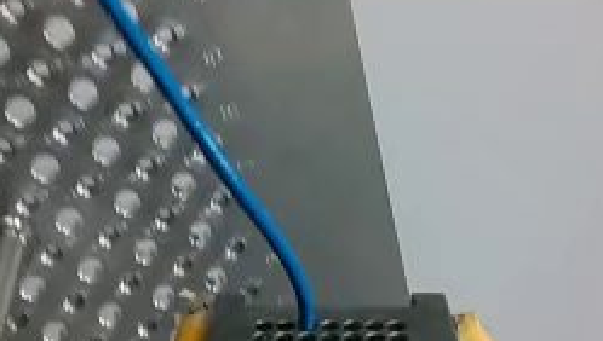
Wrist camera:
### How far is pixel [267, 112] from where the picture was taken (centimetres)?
25.4 centimetres

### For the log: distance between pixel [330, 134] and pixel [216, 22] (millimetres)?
55 millimetres

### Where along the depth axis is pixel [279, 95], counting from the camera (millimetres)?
253 millimetres

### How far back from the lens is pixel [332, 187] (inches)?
10.6 inches

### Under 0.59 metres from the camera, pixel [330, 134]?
yes

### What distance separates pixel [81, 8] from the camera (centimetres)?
22.9 centimetres

